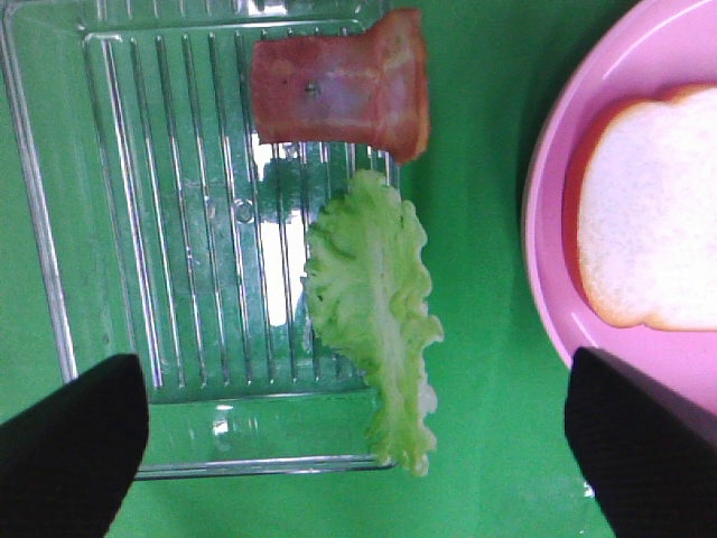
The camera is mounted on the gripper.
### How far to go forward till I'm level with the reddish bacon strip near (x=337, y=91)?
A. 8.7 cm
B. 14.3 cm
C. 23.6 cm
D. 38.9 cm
B.

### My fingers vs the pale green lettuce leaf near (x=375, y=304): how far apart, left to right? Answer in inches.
right: 0.4 in

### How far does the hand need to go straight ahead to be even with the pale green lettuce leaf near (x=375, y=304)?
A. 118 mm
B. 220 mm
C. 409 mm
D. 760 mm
A.

